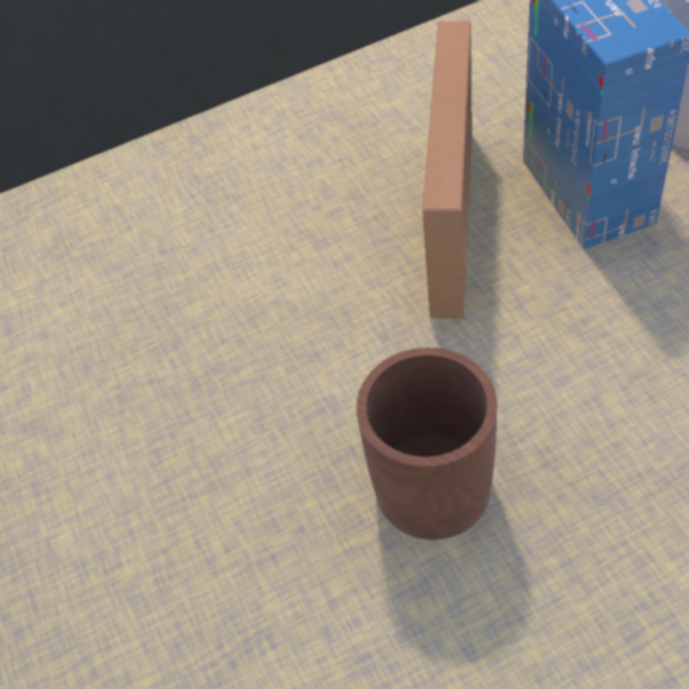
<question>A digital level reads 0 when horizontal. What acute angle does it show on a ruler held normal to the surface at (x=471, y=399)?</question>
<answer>1 deg</answer>
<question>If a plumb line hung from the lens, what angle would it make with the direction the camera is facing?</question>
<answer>37 deg</answer>
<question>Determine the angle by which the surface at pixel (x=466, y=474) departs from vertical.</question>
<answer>1 deg</answer>
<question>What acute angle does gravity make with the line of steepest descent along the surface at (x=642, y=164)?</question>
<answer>0 deg</answer>
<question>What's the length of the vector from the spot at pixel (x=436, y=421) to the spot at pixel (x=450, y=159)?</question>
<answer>14 cm</answer>
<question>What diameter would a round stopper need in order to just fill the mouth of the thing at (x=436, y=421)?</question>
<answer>6 cm</answer>
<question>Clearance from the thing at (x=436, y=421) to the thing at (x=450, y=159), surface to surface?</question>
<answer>8 cm</answer>
